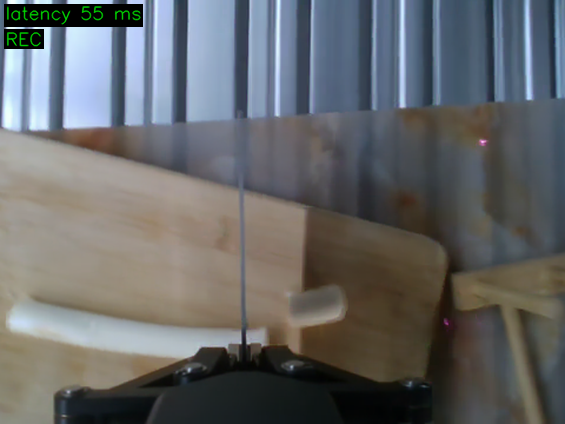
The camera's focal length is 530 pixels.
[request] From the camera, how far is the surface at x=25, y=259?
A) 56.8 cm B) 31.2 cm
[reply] B
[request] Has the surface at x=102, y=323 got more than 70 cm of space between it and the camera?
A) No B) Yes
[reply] A
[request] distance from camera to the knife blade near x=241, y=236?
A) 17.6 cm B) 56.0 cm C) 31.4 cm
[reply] C
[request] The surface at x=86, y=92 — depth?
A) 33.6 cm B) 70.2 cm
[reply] A
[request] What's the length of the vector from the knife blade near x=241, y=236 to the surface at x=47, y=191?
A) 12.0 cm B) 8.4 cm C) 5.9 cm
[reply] A
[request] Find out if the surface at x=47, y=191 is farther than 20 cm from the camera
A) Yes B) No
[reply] A
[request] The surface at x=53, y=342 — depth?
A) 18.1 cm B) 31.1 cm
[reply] B
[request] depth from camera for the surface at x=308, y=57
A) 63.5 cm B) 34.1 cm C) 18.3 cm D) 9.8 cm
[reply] B
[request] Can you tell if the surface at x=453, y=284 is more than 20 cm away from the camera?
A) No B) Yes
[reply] B
